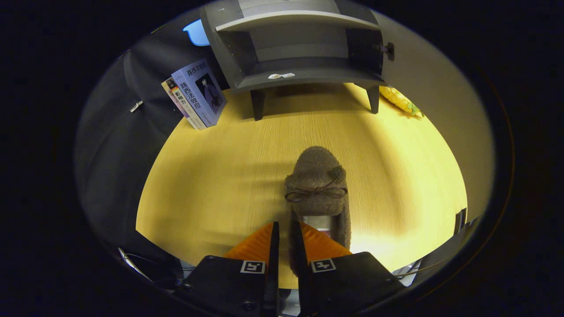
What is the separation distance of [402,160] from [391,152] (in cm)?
3.5

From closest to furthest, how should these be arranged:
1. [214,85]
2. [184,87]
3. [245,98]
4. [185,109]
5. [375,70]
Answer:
[375,70] < [184,87] < [185,109] < [214,85] < [245,98]

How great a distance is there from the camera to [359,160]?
0.943 ft

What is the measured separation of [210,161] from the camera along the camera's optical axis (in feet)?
1.124

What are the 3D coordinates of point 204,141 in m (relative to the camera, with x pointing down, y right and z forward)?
(-0.078, -0.249, 0.390)

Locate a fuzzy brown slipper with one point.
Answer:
[318, 187]

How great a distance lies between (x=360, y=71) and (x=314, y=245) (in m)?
0.418

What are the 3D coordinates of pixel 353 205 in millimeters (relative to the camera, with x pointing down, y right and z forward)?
(89, 127, 240)

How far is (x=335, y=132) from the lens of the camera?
0.339m

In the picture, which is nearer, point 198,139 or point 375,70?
point 375,70

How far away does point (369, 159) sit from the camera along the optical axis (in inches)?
11.26

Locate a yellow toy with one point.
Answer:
(400, 101)

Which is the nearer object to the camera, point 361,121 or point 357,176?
point 357,176

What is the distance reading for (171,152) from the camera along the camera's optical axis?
397 mm

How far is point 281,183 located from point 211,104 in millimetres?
380

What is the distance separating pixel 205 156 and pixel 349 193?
372 mm

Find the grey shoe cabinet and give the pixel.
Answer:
(299,48)

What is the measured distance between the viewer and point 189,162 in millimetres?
355

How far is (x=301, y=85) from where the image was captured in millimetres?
488

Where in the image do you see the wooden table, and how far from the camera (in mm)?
(211, 176), 318 mm

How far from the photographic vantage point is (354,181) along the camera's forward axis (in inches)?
10.45
